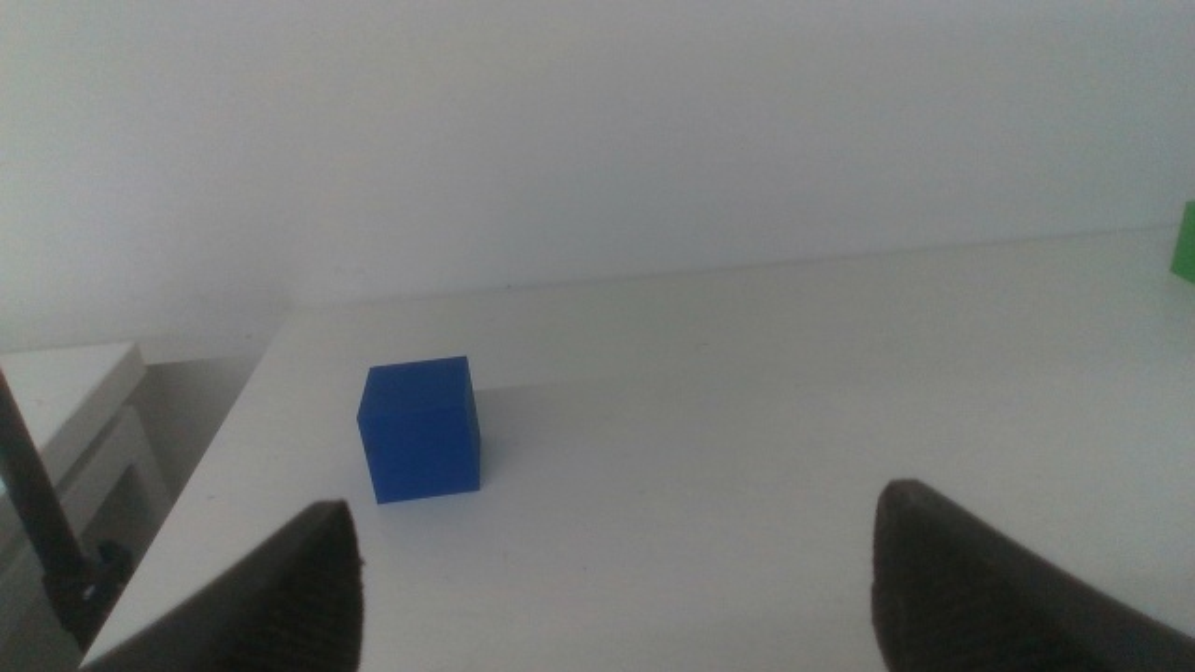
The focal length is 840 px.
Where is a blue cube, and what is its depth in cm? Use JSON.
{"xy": [421, 430], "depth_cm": 40.1}
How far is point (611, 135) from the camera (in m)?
0.593
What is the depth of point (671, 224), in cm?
62.5
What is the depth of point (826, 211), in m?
0.624
